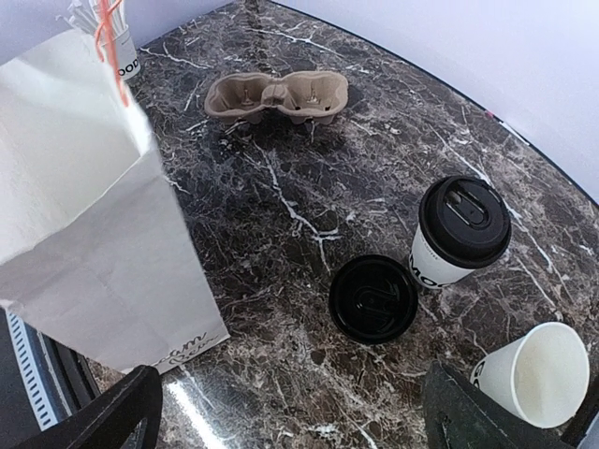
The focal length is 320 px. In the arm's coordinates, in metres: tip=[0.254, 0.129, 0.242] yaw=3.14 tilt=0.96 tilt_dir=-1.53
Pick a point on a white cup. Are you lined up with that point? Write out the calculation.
White cup: at (537, 374)
Where the gripper would land if it went straight down: (308, 388)
Gap right in the image ≈ 0.234 m
Gap up in the image ≈ -0.019 m, ignoring height (the point only appears above the landing spot because of the viewpoint)
Image right, in the arm's axes = (cos(yaw), sin(yaw)) = (cos(3.14), sin(3.14)) = (-1.000, 0.002)
Image up, in the arm's axes = (-sin(yaw), cos(yaw)) = (-0.002, -1.000)
Move = gap right × image right + gap up × image up = 0.234 × (-1.000, 0.002) + (-0.019) × (-0.002, -1.000) = (-0.234, 0.019) m
Goal = tip + move = (0.254, 0.129) + (-0.234, 0.019) = (0.020, 0.148) m
Distance to move = √((-0.234)² + 0.019²) = 0.235 m
Lined up (within 0.02 m)? 0.235 ≥ 0.02, so no
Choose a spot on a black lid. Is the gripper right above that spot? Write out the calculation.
Black lid: at (372, 298)
Where the gripper would land if it went straight down: (308, 388)
Gap right in the image ≈ 0.067 m
Gap up in the image ≈ 0.087 m
Image right, in the arm's axes = (cos(yaw), sin(yaw)) = (cos(3.14), sin(3.14)) = (-1.000, 0.002)
Image up, in the arm's axes = (-sin(yaw), cos(yaw)) = (-0.002, -1.000)
Move = gap right × image right + gap up × image up = 0.067 × (-1.000, 0.002) + 0.087 × (-0.002, -1.000) = (-0.067, -0.087) m
Goal = tip + move = (0.254, 0.129) + (-0.067, -0.087) = (0.187, 0.042) m
Distance to move = √((-0.067)² + (-0.087)²) = 0.110 m
Lined up (within 0.02 m)? 0.110 ≥ 0.02, so no
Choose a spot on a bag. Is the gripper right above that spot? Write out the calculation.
Bag: at (124, 312)
Where the gripper would land if it went straight down: (308, 388)
Gap right in the image ≈ -0.110 m
Gap up in the image ≈ 0.039 m
Image right, in the arm's axes = (cos(yaw), sin(yaw)) = (cos(3.14), sin(3.14)) = (-1.000, 0.002)
Image up, in the arm's axes = (-sin(yaw), cos(yaw)) = (-0.002, -1.000)
Move = gap right × image right + gap up × image up = -0.110 × (-1.000, 0.002) + 0.039 × (-0.002, -1.000) = (0.110, -0.039) m
Goal = tip + move = (0.254, 0.129) + (0.110, -0.039) = (0.364, 0.090) m
Distance to move = √(0.110² + (-0.039)²) = 0.117 m
Lined up (within 0.02 m)? 0.117 ≥ 0.02, so no
